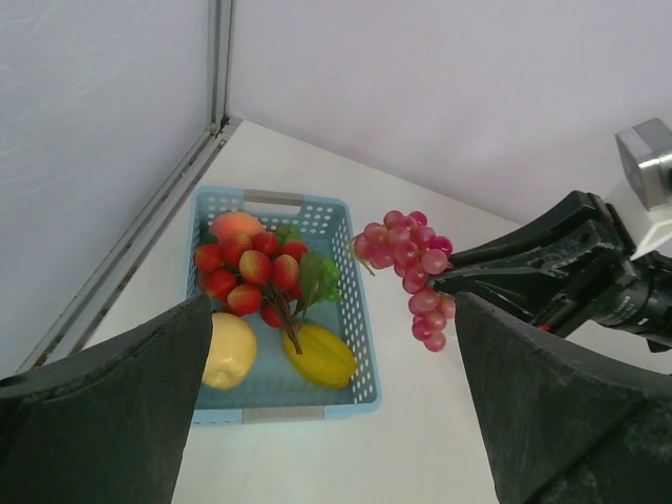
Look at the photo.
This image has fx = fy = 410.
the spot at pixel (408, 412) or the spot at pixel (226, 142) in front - the spot at pixel (408, 412)
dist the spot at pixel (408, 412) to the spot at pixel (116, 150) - 490mm
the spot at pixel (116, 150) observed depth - 503mm
